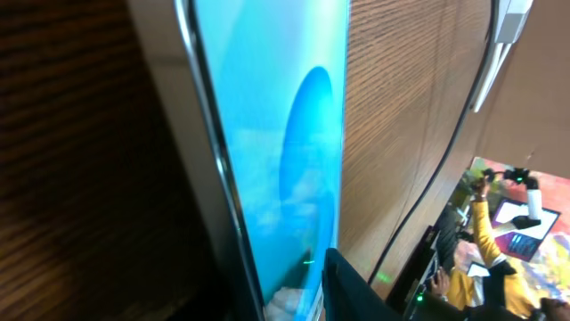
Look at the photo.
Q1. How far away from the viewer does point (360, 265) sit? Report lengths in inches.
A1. Looking through the camera, point (360, 265) is about 8.8 inches away.

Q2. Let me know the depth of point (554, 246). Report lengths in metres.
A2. From the lens, point (554, 246) is about 2.056 metres away.

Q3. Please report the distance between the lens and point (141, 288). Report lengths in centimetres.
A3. Point (141, 288) appears at a camera distance of 7.0 centimetres.

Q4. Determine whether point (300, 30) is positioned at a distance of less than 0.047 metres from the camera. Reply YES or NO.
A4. NO

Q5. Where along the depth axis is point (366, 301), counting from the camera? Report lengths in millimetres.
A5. Measured from the camera, point (366, 301) is 60 millimetres away.

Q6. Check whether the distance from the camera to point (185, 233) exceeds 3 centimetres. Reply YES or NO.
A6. YES

